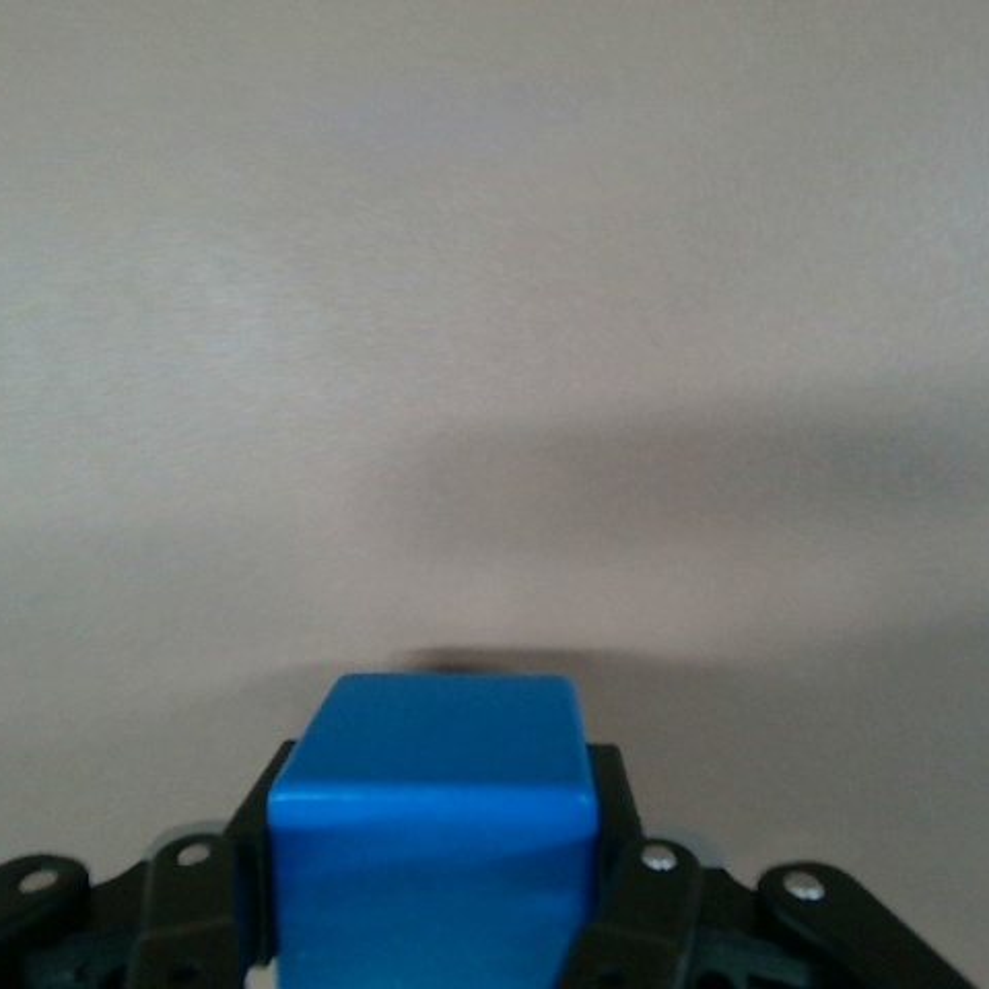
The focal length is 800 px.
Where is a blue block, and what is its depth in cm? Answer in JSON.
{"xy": [435, 808], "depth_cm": 12.3}
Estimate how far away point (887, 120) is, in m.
0.169
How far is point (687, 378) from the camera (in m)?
0.179
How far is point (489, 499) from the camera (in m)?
0.185
